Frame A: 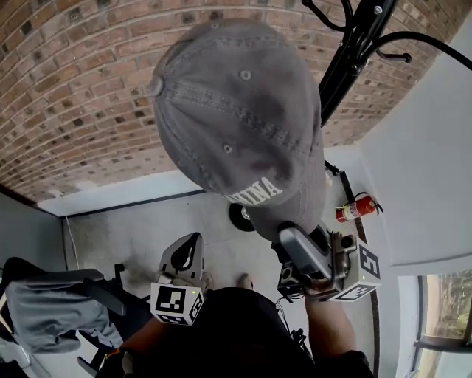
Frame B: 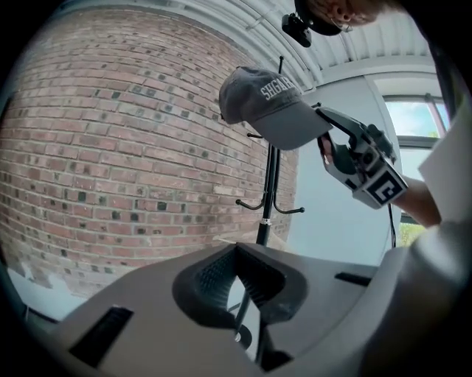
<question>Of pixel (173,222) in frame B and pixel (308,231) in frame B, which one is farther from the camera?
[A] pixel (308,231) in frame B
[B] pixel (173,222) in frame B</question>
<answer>[A] pixel (308,231) in frame B</answer>
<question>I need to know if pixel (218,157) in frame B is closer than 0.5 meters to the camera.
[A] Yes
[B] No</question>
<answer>[B] No</answer>
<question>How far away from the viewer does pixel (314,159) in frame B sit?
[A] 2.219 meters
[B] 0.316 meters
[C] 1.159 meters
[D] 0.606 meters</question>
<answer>[C] 1.159 meters</answer>
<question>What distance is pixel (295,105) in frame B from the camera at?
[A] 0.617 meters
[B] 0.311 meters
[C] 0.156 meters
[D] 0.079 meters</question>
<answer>[C] 0.156 meters</answer>
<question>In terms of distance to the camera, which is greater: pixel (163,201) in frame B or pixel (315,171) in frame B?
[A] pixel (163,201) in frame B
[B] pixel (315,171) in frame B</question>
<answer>[B] pixel (315,171) in frame B</answer>
